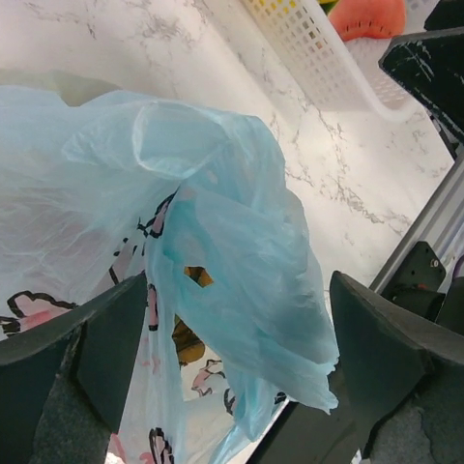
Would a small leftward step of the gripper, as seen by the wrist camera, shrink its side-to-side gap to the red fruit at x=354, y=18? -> no
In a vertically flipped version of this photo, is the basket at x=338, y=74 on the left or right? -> right
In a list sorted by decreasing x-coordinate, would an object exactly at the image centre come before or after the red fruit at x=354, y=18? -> after
